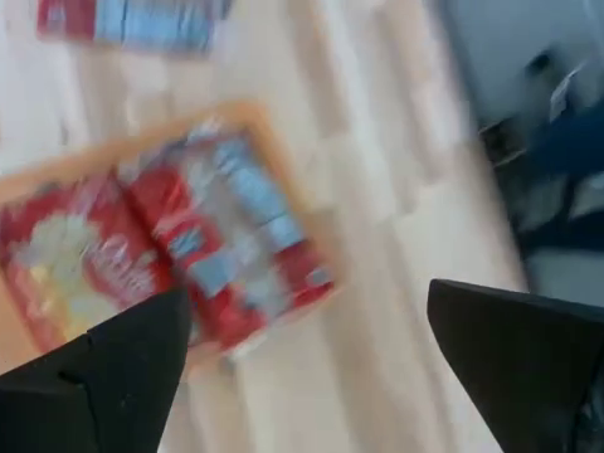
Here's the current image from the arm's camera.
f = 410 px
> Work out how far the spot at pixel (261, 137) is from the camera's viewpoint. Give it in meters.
Maybe 0.41 meters.
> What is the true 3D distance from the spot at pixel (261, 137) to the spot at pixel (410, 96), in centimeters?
My estimate is 18 centimeters.
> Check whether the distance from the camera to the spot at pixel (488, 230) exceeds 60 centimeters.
No.
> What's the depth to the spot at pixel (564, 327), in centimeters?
Roughly 7 centimeters from the viewpoint.
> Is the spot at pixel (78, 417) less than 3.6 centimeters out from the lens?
No.
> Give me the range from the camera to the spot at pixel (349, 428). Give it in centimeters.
Maybe 39 centimeters.
